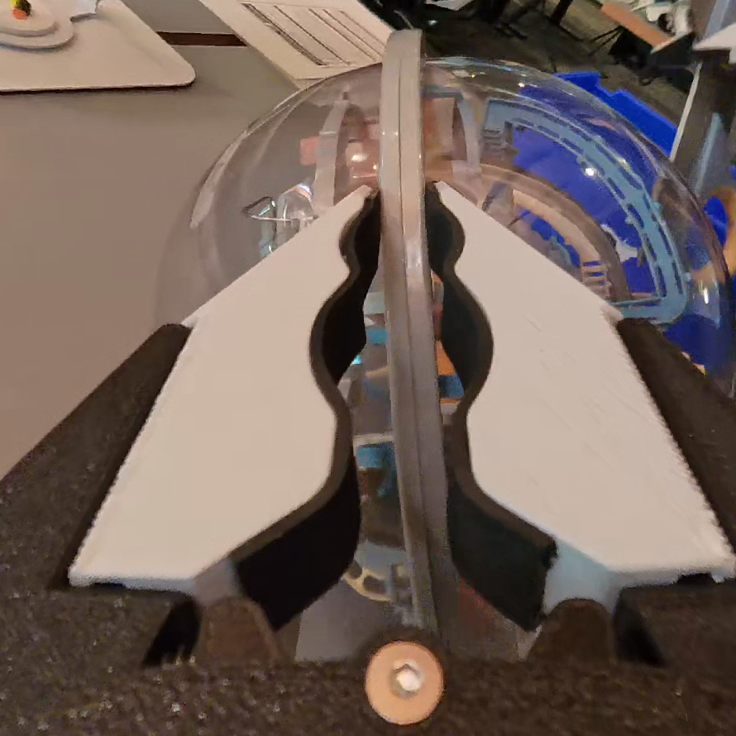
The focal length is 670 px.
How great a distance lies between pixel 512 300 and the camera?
0.10 meters

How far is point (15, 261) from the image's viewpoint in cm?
31.8

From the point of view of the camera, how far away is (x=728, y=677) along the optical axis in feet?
0.19

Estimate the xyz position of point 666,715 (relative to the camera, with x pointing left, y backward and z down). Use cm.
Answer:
(-2.3, -5.4, 2.5)

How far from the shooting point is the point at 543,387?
0.278 feet

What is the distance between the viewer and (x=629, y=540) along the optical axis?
69 millimetres

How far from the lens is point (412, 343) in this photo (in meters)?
0.13

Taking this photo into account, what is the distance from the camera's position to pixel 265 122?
176mm

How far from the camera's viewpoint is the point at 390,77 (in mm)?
153

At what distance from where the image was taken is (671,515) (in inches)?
2.78

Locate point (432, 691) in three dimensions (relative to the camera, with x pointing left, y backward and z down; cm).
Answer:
(-0.6, -5.7, 2.4)
